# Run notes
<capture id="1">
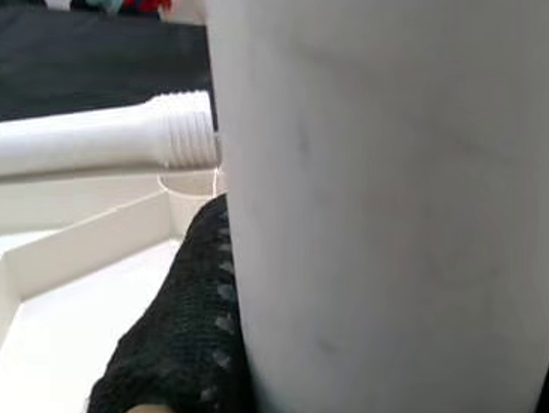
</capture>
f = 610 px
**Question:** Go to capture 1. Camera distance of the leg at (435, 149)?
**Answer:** 5.1 cm.

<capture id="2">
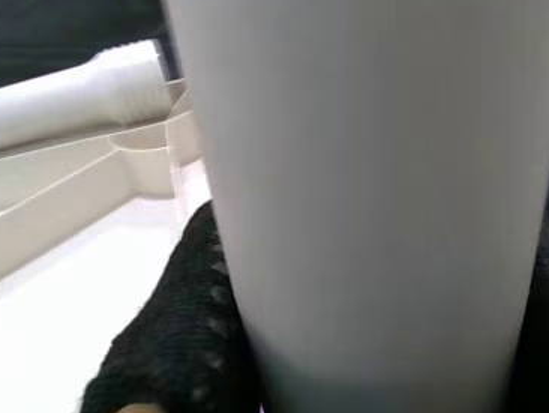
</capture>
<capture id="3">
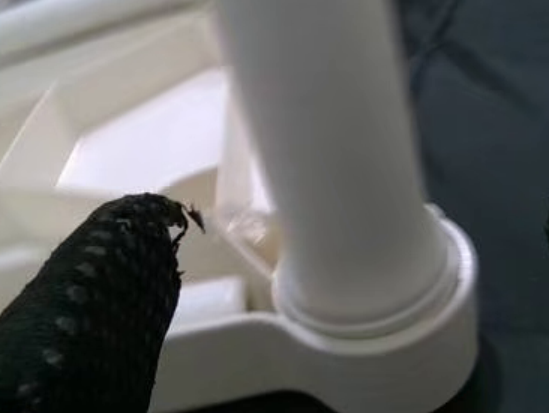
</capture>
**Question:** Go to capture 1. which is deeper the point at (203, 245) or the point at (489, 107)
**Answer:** The point at (203, 245).

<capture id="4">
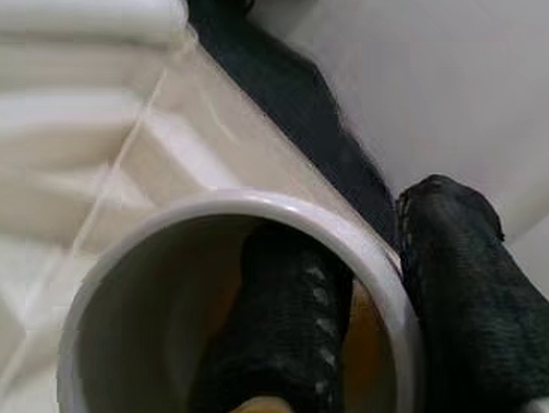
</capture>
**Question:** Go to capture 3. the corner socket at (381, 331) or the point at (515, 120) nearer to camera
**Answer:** The corner socket at (381, 331).

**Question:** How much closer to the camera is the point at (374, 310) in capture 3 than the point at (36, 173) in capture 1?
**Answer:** 25.1 cm.

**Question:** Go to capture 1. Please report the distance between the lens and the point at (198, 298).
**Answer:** 6.3 cm.

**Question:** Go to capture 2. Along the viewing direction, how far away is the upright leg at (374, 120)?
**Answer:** 5.0 cm.

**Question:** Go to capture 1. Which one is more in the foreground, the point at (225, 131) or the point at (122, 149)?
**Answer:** The point at (225, 131).

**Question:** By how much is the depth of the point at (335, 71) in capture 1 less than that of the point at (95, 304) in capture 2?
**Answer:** 23.1 cm.

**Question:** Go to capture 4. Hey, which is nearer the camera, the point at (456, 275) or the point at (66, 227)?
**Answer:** The point at (456, 275).

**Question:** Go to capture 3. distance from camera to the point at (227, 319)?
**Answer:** 16.2 cm.

